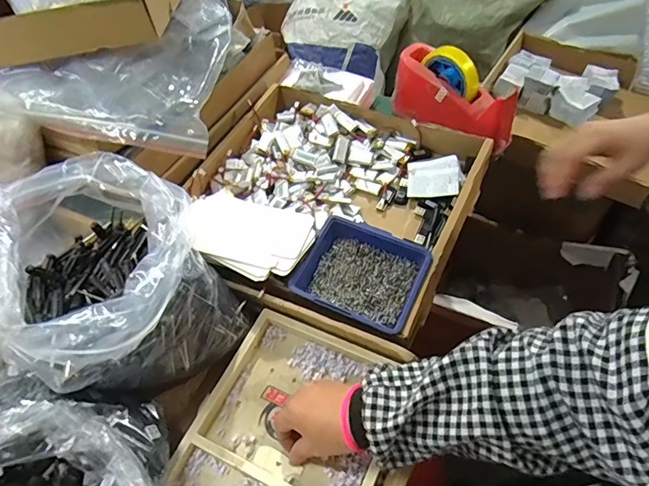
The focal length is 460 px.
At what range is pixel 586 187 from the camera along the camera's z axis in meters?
0.44

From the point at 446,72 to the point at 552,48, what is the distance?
563 mm

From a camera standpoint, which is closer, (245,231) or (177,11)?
(245,231)

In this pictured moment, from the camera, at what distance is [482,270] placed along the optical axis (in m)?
1.25

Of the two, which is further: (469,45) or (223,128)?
(469,45)

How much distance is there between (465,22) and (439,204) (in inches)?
37.49

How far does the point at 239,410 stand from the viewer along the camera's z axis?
50.8cm

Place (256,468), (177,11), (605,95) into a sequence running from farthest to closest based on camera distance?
(605,95), (177,11), (256,468)

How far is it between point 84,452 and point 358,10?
1.34 meters

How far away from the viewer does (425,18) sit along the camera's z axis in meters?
1.39

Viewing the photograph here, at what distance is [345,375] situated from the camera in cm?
52.0

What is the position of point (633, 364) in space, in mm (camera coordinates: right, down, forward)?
(185, 73, 271)

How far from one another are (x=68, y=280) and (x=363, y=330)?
1.099 ft

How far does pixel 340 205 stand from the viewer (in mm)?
645

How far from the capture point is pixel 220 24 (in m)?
0.68

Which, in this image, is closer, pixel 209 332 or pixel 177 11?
pixel 209 332

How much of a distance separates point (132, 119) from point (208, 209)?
144 millimetres

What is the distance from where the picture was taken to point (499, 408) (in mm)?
336

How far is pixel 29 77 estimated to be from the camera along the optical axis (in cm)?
59.1

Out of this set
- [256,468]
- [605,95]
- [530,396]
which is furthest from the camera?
[605,95]

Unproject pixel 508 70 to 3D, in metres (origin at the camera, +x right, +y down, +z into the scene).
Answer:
(0.406, -0.381, 0.998)

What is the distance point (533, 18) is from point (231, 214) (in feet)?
4.88

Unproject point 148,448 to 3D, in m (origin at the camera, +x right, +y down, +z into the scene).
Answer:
(-0.167, 0.195, 0.434)
